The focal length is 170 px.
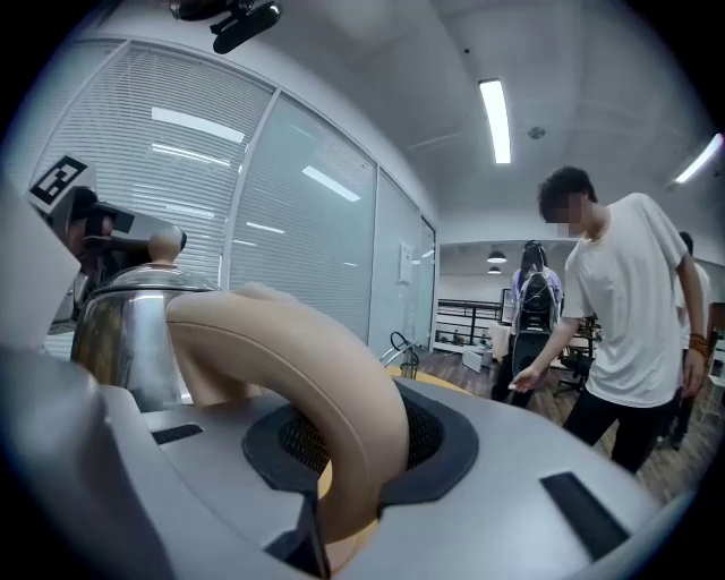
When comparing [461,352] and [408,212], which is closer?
[408,212]

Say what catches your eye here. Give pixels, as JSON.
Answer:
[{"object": "handle", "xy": [293, 363]}]

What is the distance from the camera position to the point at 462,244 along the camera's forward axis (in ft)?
9.67

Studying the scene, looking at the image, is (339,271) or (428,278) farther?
(428,278)

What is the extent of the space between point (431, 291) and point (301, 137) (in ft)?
9.43

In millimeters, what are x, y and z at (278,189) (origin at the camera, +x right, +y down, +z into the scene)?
(-470, -557, 797)

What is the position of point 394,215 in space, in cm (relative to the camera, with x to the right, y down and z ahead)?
(33.7, -83.5, 177.8)

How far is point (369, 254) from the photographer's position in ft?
4.77

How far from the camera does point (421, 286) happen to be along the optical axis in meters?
2.55

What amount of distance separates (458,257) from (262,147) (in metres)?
5.51

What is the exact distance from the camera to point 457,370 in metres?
2.23

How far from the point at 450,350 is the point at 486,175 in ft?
11.53

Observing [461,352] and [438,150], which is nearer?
[438,150]

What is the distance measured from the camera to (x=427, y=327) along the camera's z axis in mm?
3002

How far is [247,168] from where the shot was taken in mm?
644

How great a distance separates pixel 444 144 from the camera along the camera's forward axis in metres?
2.10

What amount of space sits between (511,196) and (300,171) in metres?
3.56

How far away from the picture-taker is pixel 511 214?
2.35 m
